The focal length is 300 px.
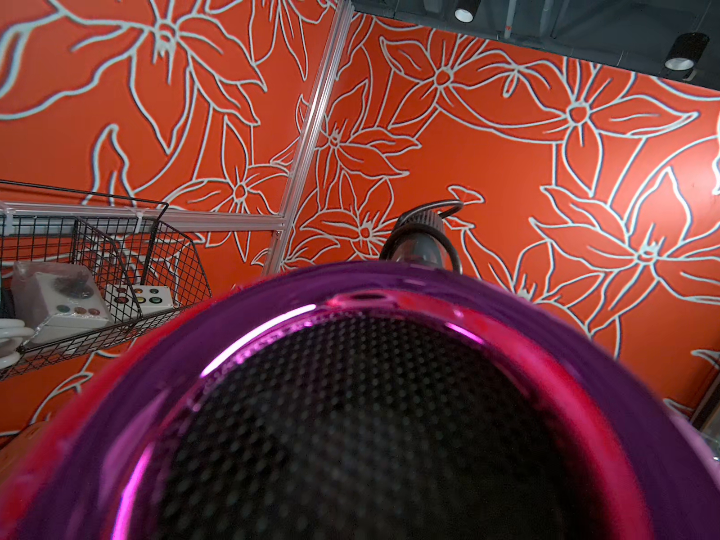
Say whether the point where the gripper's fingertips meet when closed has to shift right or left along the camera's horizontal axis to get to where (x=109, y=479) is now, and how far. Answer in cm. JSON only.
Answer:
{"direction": "left", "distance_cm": 4.8}

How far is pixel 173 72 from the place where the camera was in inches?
18.41

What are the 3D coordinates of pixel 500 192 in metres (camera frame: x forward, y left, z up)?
(0.674, -0.318, 0.164)

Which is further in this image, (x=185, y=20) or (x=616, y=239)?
(x=616, y=239)

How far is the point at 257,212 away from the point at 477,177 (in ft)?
1.766

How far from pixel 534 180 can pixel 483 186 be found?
0.334 ft

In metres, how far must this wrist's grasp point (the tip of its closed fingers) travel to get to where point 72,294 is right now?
0.438

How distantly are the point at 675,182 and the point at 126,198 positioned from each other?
973 mm

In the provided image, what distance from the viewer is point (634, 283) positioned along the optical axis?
60.8 cm

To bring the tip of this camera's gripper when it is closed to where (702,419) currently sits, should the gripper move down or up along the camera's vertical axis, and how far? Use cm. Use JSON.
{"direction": "down", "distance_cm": 22.3}

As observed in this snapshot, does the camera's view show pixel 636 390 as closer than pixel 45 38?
Yes

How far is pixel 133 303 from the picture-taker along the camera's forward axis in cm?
43.8

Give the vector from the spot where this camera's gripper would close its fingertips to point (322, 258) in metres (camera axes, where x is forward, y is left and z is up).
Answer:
(0.765, 0.107, 0.081)

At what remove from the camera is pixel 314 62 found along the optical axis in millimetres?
738

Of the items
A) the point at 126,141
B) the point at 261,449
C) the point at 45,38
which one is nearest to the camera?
the point at 261,449

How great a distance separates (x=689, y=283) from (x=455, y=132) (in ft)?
1.768

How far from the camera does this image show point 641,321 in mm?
612

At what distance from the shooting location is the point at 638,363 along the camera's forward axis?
0.624 meters

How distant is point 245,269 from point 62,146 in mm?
459

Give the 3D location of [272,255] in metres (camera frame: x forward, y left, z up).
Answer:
(0.885, 0.255, 0.040)

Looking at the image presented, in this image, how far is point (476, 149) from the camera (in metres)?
0.680

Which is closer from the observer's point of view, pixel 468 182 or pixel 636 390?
pixel 636 390

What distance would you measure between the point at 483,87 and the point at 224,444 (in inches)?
30.90

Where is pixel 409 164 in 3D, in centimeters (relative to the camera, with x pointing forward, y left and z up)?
(74.0, -12.4, 24.4)

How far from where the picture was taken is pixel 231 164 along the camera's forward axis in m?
0.639

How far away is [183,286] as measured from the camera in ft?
2.075

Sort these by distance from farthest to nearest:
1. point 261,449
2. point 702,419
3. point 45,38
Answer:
1. point 702,419
2. point 45,38
3. point 261,449
